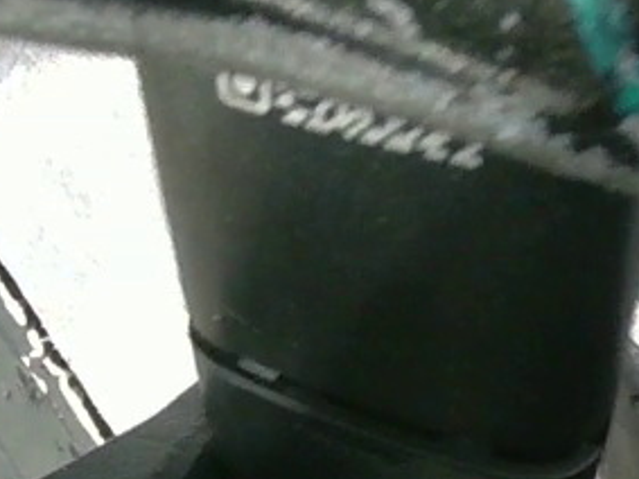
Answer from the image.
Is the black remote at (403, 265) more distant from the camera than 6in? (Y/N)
N
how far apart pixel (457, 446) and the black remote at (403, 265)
About 0.7in
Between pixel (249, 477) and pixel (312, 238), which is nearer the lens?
Pixel (312, 238)
